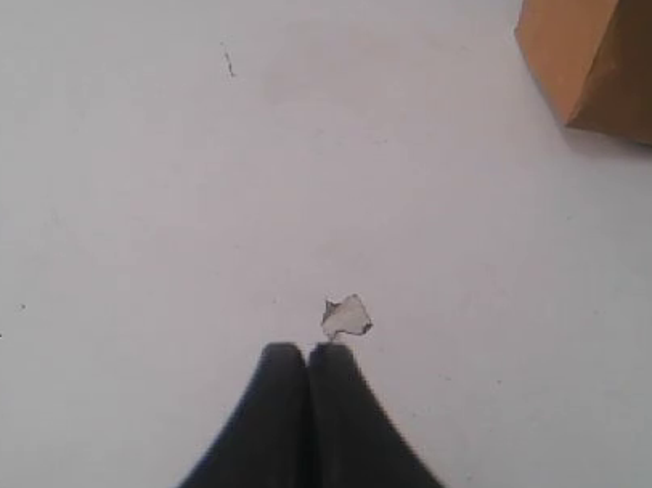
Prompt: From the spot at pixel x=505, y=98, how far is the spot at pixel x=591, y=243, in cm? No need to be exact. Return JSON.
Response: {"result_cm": 10}

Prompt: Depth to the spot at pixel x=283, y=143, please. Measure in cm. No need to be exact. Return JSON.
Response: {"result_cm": 38}

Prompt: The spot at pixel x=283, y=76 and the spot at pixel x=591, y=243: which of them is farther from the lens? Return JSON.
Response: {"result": "spot at pixel x=283, y=76"}

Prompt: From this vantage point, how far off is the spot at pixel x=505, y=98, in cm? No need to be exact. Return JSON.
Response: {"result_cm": 39}

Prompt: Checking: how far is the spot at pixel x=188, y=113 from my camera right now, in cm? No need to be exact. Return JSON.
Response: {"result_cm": 40}

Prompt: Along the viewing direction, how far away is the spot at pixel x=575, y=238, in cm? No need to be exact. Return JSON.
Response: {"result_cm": 32}

